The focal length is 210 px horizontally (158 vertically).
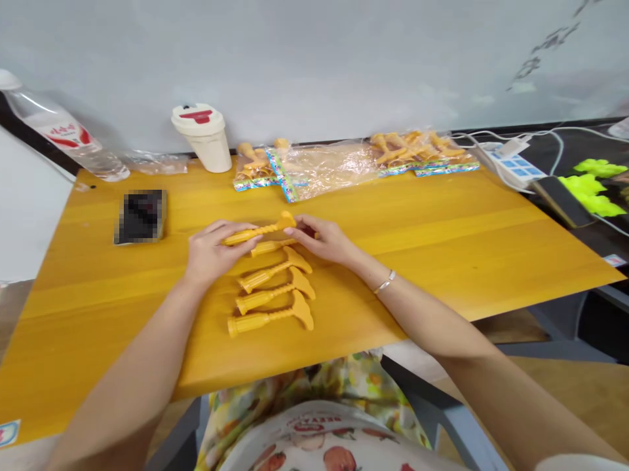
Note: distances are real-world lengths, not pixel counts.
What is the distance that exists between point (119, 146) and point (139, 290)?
1.291 feet

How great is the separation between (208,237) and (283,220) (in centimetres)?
10.2

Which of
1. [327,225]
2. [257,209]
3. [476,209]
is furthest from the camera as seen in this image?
[476,209]

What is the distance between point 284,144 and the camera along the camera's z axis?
1.585ft

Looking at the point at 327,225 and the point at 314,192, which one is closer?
the point at 327,225

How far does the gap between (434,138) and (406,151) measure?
117 millimetres

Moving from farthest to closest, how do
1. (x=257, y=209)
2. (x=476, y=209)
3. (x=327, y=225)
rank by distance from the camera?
(x=476, y=209)
(x=257, y=209)
(x=327, y=225)

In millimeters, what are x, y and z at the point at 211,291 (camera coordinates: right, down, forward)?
(-167, 119, 322)

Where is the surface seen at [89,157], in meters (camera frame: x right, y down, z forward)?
(-0.423, -0.194, 0.353)

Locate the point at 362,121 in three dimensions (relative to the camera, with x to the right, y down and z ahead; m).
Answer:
(0.235, -0.747, 1.041)

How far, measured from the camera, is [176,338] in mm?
246

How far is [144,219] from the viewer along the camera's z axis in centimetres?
41.1

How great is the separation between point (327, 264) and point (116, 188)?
1.618 feet

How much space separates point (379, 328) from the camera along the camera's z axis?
322 mm

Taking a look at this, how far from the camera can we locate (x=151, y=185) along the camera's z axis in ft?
1.417

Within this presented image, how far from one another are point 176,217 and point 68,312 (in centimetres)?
24.4

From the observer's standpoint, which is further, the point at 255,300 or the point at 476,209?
the point at 476,209

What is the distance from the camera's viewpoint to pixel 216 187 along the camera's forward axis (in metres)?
0.453

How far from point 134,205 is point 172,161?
0.525 feet

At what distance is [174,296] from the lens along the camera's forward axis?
0.247m

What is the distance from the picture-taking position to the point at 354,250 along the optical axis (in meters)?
0.306

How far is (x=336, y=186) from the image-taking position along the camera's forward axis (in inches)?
18.14
